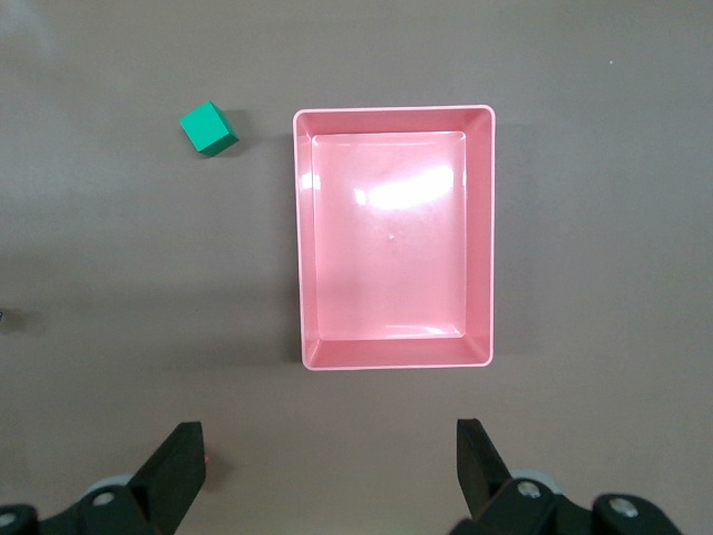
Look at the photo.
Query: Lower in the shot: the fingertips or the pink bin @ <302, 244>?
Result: the fingertips
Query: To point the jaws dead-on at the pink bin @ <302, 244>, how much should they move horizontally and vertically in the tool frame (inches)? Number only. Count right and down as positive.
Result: [-2.3, -1.8]
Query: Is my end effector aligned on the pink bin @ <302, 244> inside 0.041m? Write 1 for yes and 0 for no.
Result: 0
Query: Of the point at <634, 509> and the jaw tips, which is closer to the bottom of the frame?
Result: the point at <634, 509>
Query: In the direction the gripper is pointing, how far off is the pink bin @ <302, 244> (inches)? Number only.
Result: 15.4
